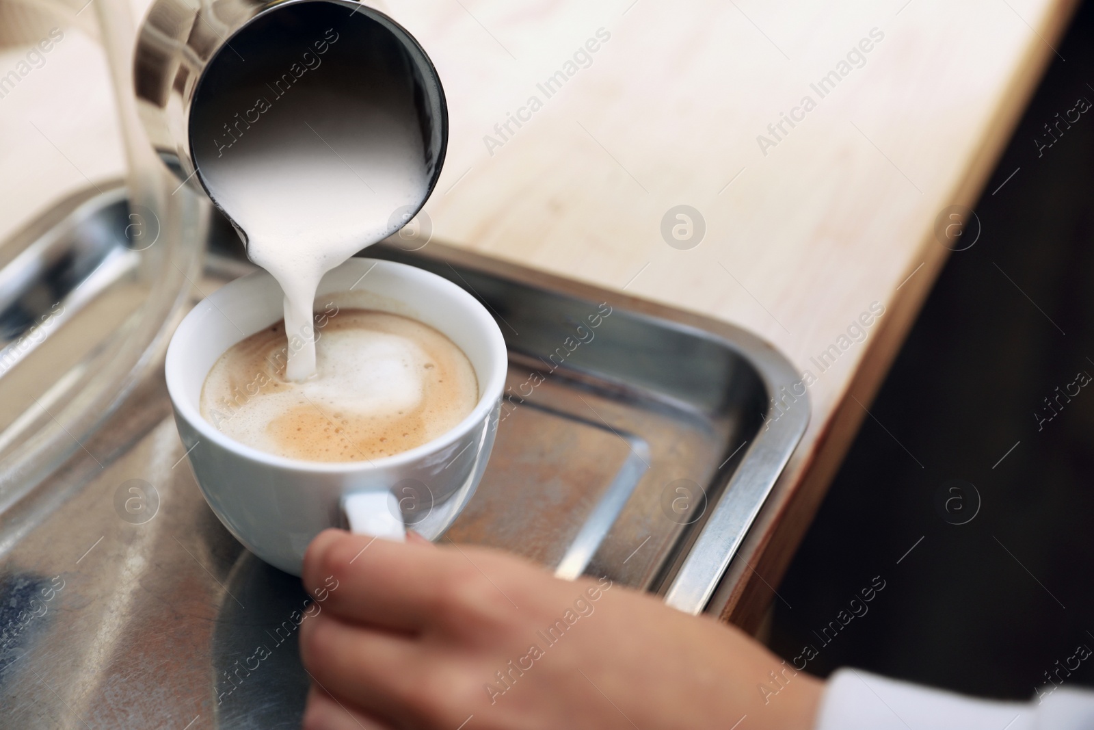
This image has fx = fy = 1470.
proximity winner the white ceramic cup vs pixel <305, 202>	the white ceramic cup
the white ceramic cup located at <336, 488> ↔ pixel <608, 314> distance	17.0 cm
depth reading for pixel <608, 314>	53.7 cm
pixel <383, 520> camera depth	39.0 cm
pixel <285, 74> distance to camera	44.5 cm
